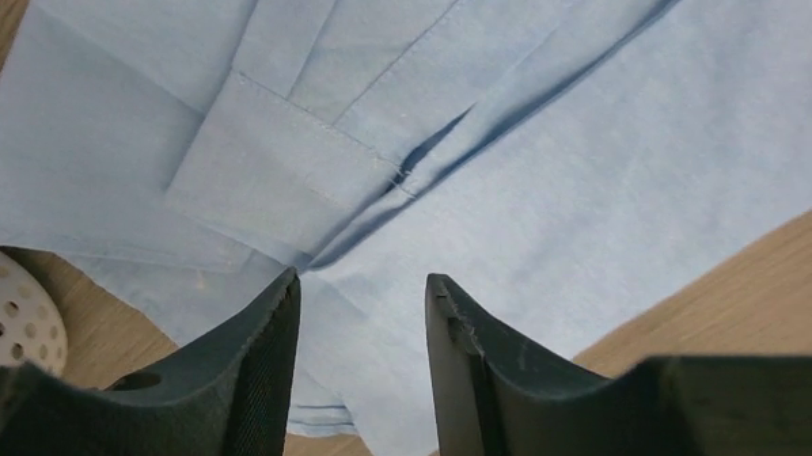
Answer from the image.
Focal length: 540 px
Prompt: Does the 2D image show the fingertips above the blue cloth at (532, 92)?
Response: No.

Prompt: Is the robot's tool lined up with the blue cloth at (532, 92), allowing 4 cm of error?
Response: No.

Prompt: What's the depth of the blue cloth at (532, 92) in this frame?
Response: Somewhere near 18.9 cm.

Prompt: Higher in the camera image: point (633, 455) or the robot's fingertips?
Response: The robot's fingertips are higher in the camera image.

